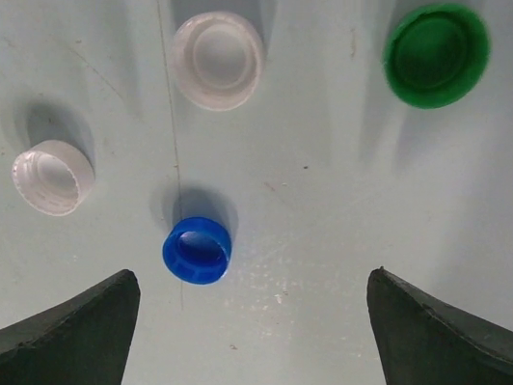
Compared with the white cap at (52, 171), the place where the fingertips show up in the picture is lower.
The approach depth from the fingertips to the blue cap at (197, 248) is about 4 cm.
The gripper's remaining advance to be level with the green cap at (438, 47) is 5 cm.
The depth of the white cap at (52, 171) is 18 cm.
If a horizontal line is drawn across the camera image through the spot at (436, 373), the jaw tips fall above it.
